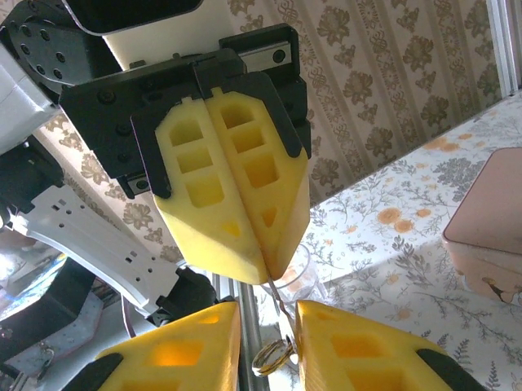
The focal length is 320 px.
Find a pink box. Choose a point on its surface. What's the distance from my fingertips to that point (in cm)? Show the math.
Where the fingertips would meet: at (267, 316), depth: about 9.3 cm
Pink box: at (483, 232), depth: about 32.9 cm
Ahead = object depth - fingertip depth = 32.9 - 9.3 = 23.6 cm
Right of the fingertips: about 22.8 cm
Down from the fingertips: about 0.3 cm
Straight-line distance = sqrt(ahead^2 + right^2 + down^2) = sqrt(23.6^2 + 22.8^2 + 0.3^2) = 32.8 cm
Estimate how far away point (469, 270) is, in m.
0.348
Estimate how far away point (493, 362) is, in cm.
30.8
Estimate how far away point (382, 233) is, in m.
0.521
